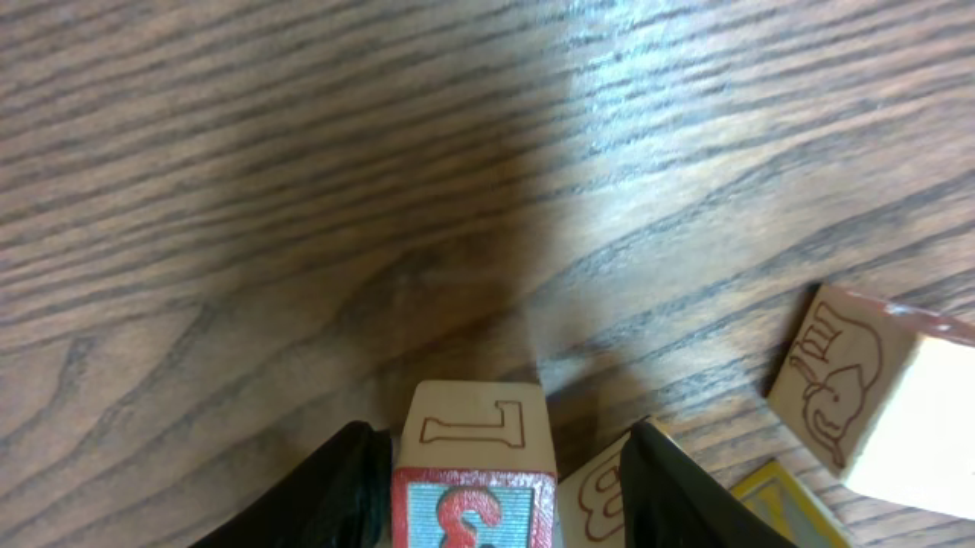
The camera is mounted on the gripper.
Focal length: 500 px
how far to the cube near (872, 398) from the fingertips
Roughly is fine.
7 cm
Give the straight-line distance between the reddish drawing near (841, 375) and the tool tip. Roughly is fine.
7 cm
